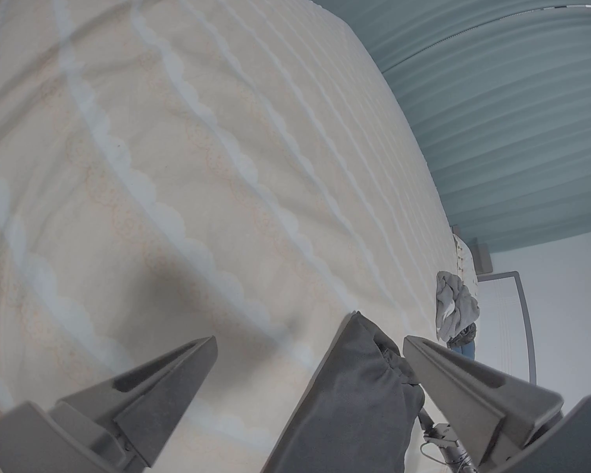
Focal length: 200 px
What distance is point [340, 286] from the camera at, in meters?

0.213 meters.

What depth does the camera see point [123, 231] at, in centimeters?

9.7 centimeters.

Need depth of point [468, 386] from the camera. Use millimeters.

41 millimeters.

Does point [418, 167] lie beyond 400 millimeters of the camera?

Yes.

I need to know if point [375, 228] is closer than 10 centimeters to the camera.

No.

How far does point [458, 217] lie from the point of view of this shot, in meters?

1.386 meters.

